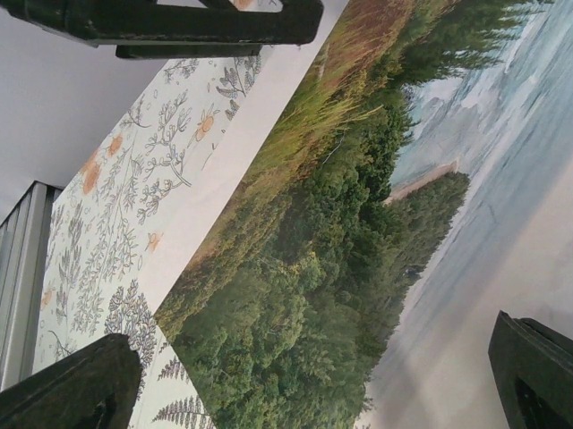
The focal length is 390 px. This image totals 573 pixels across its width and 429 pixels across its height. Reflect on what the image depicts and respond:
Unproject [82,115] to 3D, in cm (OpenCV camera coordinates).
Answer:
(-20.5, -10.0, 39.9)

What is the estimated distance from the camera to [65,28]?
0.109 m

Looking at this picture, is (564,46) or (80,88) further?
(80,88)

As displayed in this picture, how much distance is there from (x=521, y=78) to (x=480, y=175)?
3.4cm

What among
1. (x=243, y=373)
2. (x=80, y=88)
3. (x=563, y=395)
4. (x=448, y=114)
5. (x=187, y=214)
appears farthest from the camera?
(x=80, y=88)

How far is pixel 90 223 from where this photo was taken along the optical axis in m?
0.309

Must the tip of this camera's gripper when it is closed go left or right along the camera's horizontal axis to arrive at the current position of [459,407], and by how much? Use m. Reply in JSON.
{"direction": "right", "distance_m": 0.038}

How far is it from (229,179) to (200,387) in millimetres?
100

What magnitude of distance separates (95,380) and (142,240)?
0.171 meters

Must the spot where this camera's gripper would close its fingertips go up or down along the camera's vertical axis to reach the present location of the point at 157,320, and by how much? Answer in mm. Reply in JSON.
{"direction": "down", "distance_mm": 20}

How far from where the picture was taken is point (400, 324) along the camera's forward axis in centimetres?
11.5

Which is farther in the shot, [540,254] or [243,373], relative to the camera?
[243,373]

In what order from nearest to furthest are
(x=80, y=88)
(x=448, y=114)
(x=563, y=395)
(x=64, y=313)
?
(x=563, y=395)
(x=448, y=114)
(x=64, y=313)
(x=80, y=88)

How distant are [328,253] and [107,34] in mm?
99

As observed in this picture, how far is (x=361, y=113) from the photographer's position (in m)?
0.157

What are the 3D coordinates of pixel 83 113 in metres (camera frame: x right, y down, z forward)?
(-0.204, -0.102, 0.398)

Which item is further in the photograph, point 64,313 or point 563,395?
point 64,313

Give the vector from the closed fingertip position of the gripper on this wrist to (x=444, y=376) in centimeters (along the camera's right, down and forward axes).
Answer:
(3.6, 1.0, 0.8)

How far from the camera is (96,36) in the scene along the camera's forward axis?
11.1 cm

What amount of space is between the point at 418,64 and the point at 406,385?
115mm

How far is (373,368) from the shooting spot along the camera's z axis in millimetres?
117

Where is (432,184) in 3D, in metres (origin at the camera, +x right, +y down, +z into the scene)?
(0.049, -0.010, 0.125)

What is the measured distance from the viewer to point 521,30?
12.2cm

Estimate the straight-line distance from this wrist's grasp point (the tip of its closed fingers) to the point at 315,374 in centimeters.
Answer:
4.0

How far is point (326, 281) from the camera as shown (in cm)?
14.0

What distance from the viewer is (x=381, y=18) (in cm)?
16.9

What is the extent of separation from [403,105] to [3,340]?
1.207 feet
